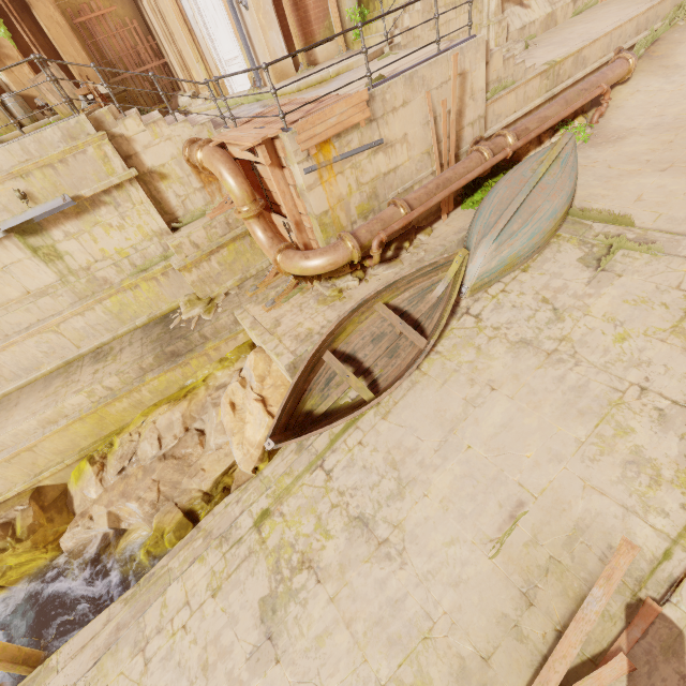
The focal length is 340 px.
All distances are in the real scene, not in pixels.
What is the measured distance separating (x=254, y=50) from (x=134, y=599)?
14.3 metres

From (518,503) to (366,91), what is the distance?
761cm

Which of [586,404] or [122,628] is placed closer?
[586,404]

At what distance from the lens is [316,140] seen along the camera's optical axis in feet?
21.0

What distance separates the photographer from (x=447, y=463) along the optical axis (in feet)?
19.0

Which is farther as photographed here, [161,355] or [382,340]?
[161,355]

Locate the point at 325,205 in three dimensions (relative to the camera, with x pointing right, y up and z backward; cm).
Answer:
(-37, 288, -716)

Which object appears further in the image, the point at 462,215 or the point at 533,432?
the point at 462,215

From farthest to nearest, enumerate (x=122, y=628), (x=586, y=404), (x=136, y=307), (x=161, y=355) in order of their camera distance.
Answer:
(x=136, y=307) > (x=161, y=355) > (x=122, y=628) > (x=586, y=404)

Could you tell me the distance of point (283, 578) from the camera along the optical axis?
580 centimetres

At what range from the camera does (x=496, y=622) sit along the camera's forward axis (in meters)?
4.45

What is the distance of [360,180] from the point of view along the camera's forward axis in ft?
24.2

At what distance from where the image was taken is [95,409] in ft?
27.6

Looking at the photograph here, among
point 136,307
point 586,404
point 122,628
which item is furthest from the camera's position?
point 136,307

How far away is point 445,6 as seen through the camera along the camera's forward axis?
10.0m

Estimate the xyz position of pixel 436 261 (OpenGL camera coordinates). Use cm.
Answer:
(196, 171, -717)

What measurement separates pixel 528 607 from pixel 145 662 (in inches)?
251

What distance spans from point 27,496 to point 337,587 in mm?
8534

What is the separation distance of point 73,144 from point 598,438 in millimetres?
11241

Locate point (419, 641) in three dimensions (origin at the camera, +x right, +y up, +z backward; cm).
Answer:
(104, -404, -464)

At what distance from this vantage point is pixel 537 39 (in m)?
11.9

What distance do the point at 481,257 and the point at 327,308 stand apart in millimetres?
3394

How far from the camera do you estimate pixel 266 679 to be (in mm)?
5102
